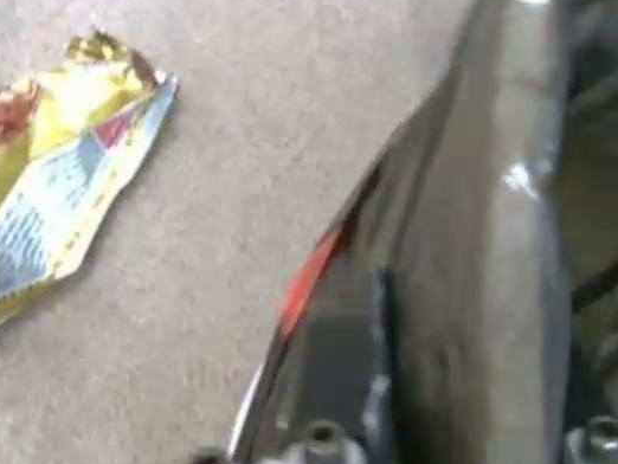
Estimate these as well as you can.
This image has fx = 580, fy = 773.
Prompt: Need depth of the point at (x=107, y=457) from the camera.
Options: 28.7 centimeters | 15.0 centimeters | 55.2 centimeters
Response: 28.7 centimeters

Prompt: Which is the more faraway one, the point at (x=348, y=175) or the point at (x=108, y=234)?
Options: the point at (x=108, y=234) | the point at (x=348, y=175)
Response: the point at (x=348, y=175)

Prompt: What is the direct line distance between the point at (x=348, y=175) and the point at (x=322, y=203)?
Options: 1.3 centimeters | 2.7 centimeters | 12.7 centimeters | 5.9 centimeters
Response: 2.7 centimeters

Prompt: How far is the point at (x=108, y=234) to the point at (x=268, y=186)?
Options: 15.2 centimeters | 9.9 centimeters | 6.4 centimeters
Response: 9.9 centimeters

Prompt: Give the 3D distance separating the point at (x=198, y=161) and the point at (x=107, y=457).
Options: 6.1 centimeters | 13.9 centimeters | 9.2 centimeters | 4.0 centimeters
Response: 13.9 centimeters

